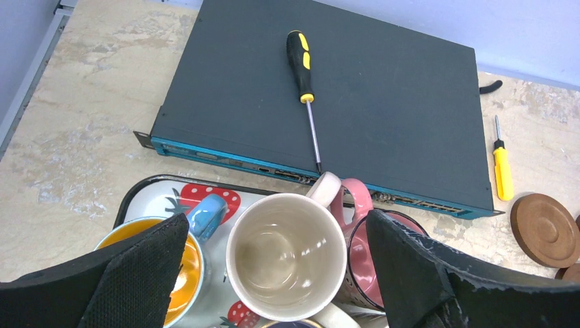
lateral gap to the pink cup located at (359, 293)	right 6.0 centimeters
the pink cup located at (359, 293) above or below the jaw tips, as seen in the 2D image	below
